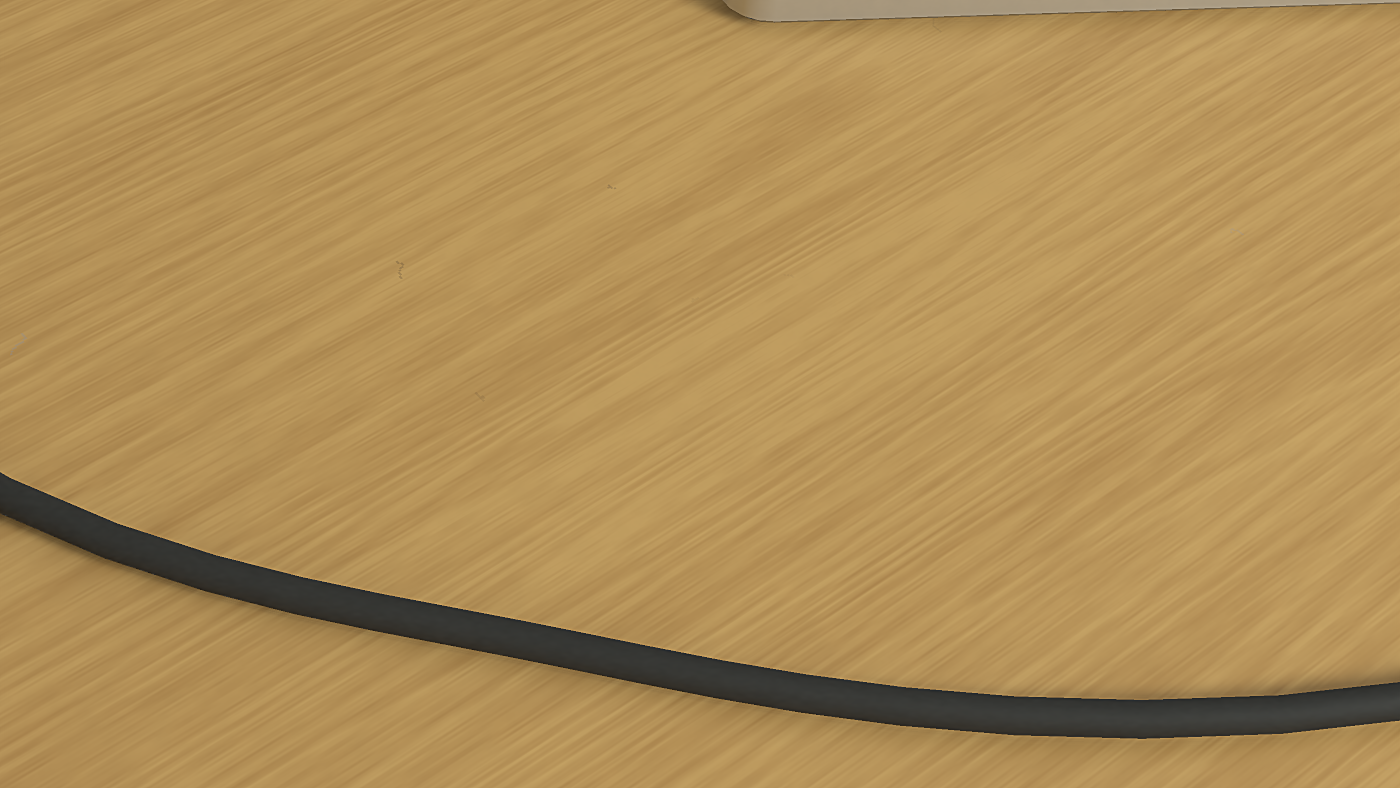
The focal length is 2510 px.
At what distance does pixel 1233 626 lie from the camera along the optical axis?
1.067ft

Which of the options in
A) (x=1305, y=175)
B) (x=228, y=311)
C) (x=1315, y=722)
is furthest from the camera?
(x=1305, y=175)

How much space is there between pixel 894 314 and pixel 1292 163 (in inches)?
2.80

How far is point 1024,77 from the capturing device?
1.292 ft

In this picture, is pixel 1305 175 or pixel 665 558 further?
pixel 1305 175

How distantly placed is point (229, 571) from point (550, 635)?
0.138ft

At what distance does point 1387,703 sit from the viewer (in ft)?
1.027

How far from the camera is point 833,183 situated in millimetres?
376

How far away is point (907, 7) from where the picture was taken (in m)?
0.397

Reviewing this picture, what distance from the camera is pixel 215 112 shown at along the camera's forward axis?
0.381 metres

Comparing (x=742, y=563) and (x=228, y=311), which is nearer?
(x=742, y=563)

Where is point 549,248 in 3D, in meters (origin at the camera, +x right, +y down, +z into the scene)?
(-0.022, -0.021, 0.365)

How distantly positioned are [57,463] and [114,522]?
17 mm

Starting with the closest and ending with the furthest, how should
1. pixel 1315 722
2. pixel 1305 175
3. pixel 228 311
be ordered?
pixel 1315 722, pixel 228 311, pixel 1305 175

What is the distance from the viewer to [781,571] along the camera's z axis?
32.8 centimetres

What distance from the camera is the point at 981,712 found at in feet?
1.016

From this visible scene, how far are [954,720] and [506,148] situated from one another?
0.120 meters

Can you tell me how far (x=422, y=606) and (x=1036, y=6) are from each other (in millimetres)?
150

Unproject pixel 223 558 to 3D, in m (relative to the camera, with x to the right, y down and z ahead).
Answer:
(-0.061, 0.021, 0.321)

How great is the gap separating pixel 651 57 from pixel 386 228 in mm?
55

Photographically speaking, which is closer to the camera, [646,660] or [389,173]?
[646,660]

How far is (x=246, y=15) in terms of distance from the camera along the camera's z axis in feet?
1.300

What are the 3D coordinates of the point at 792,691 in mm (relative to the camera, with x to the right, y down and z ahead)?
(11, 37, 311)
